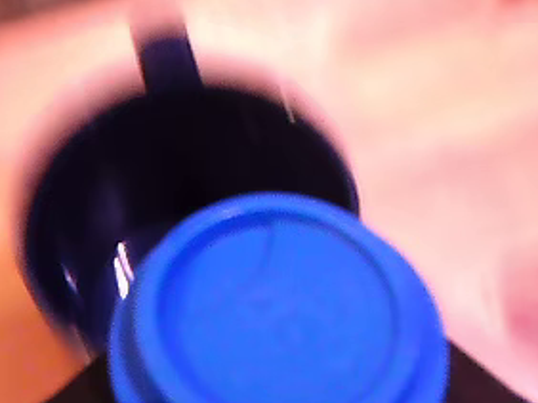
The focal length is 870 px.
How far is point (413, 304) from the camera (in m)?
0.085
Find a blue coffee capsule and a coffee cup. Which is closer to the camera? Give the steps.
Blue coffee capsule: at (275, 348), depth ≈ 8.2 cm
Coffee cup: at (102, 212), depth ≈ 26.3 cm
Comparison: 8.2 < 26.3
Answer: blue coffee capsule
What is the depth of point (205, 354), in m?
0.082
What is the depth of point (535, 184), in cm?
31.7
